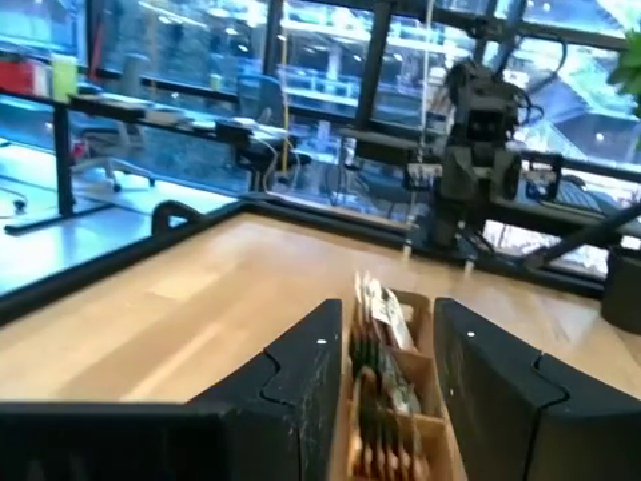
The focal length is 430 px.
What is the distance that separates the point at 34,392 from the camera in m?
0.328

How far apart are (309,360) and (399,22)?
1209 mm

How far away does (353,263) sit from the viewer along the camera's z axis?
2.171 ft

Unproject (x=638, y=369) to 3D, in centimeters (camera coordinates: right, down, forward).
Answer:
(37.8, 15.3, 48.2)

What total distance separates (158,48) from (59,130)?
123.1 centimetres

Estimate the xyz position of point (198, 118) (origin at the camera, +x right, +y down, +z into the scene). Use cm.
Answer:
(-59.6, -60.0, 217.5)

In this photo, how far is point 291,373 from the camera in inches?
2.63

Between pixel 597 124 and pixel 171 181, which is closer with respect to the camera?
pixel 597 124

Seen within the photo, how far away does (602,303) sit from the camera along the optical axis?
0.610 metres

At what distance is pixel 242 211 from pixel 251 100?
2707 mm

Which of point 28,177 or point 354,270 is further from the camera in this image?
point 28,177

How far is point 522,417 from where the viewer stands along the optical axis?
6.4 centimetres

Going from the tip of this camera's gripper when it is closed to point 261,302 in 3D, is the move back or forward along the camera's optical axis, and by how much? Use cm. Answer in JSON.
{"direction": "forward", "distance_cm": 40.0}

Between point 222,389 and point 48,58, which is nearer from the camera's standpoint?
point 222,389

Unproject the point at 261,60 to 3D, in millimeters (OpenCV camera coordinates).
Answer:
(-456, -1397, 3410)

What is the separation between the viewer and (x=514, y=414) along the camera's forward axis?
67 mm

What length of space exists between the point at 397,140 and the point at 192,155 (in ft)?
9.401

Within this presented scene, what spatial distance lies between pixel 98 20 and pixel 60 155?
1.547 meters

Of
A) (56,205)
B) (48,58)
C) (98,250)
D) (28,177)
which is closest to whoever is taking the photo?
(48,58)

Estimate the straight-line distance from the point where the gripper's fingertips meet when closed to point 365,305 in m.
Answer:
0.247

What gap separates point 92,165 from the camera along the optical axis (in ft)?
11.952

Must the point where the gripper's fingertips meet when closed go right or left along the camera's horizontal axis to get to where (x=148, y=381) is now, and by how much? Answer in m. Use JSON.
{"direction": "left", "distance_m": 0.156}

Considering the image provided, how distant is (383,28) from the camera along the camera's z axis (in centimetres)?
106.0

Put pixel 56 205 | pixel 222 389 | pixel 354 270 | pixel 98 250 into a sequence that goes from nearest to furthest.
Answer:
pixel 222 389 → pixel 354 270 → pixel 98 250 → pixel 56 205

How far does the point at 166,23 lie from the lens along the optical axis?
3507mm

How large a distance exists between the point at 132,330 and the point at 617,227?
0.678 m

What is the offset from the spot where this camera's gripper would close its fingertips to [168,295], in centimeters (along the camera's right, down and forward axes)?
(-18.6, 4.2, 38.5)
